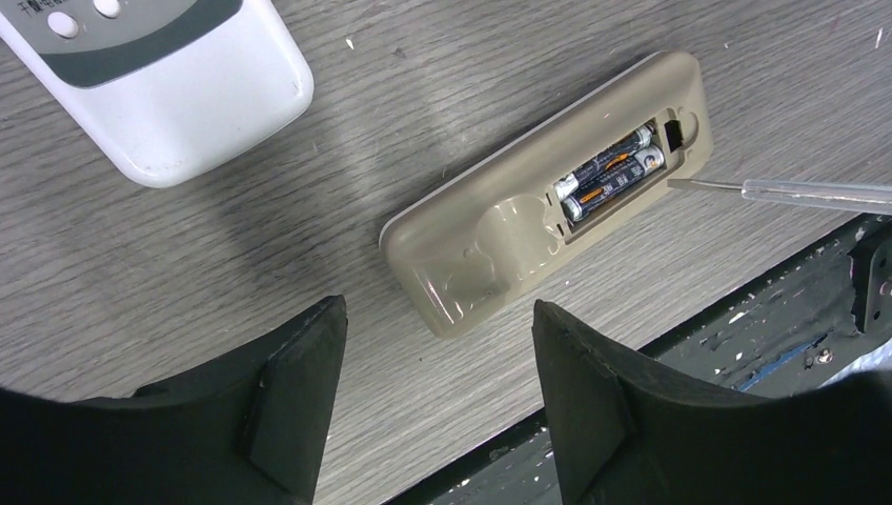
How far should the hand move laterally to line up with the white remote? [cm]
6.0 left
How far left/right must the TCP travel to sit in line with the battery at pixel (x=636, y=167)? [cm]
7.2 right
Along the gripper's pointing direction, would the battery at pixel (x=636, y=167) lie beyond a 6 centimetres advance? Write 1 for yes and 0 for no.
0
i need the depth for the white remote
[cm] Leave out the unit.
10.7
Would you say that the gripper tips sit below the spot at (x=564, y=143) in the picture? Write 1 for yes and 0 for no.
1
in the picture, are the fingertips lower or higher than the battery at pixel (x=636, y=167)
lower
